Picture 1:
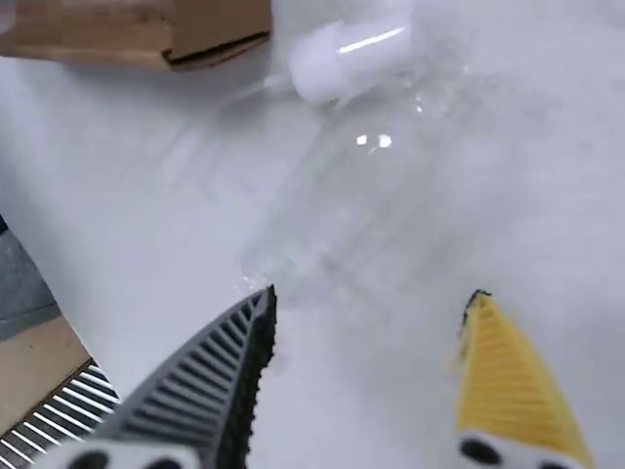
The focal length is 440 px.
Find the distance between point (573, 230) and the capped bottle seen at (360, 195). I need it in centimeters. Approximately 7.6 cm
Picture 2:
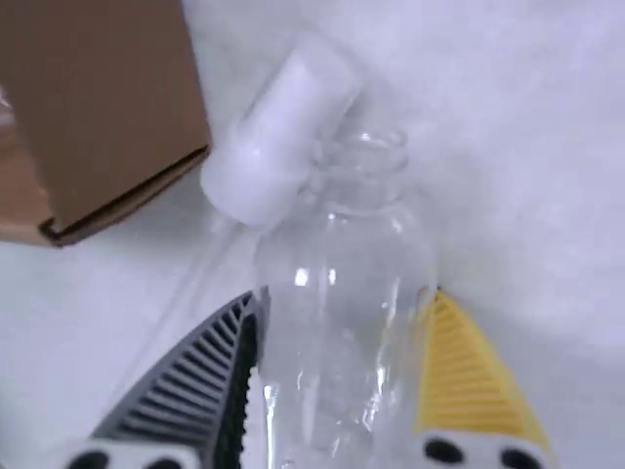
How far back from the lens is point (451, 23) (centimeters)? Approximately 9.3 cm
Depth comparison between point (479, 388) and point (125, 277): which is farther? Point (125, 277)
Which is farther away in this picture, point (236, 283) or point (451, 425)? Point (236, 283)
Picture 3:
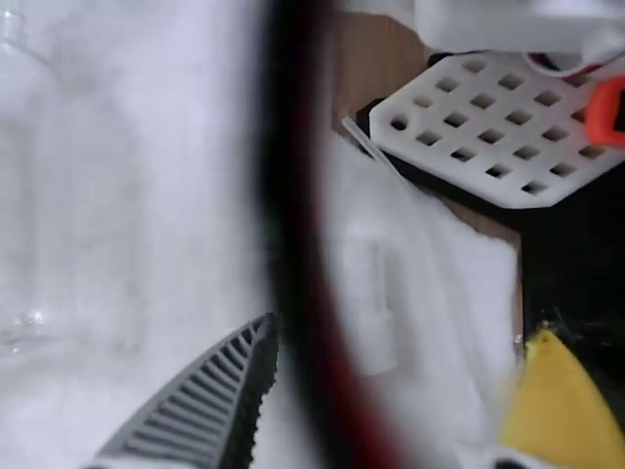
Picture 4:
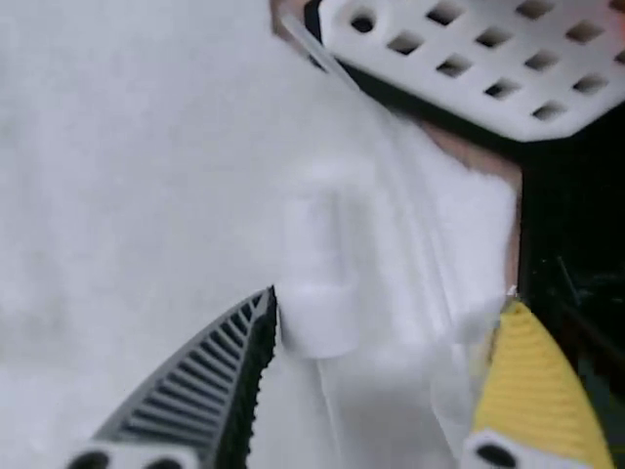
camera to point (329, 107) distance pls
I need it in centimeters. Approximately 11.7 cm
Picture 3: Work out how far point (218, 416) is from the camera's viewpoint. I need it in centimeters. Approximately 8.4 cm
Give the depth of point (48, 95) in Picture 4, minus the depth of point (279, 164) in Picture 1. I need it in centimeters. -7.0 cm
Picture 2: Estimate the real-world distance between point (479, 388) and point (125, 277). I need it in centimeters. Approximately 13.8 cm
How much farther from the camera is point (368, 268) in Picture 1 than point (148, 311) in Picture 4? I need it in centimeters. 6.0 cm
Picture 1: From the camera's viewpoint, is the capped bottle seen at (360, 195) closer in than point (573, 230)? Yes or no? No
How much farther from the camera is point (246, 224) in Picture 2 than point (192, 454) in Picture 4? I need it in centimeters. 6.4 cm
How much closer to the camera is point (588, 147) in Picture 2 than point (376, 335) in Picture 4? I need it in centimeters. 4.1 cm
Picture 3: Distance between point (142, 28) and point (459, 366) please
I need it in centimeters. Approximately 15.5 cm
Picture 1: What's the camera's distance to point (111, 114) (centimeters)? Approximately 23.1 cm
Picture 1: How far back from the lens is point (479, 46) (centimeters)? Approximately 13.3 cm
